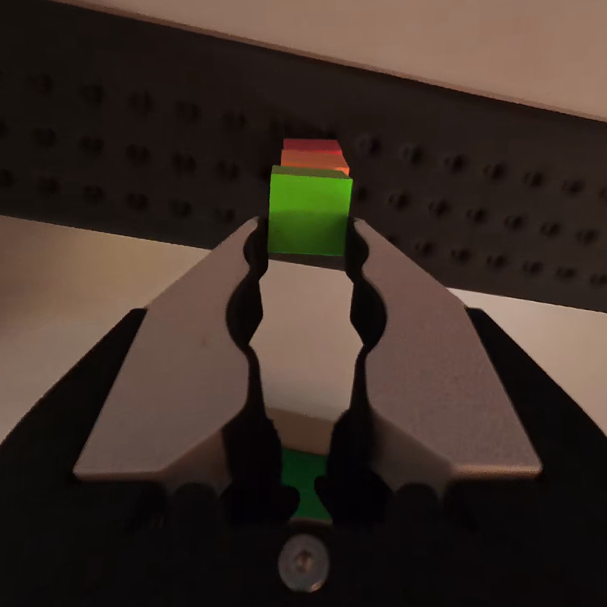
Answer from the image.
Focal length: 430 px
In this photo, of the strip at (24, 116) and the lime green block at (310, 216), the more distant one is the strip.
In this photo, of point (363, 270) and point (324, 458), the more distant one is point (324, 458).
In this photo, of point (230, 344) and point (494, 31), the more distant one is point (494, 31).
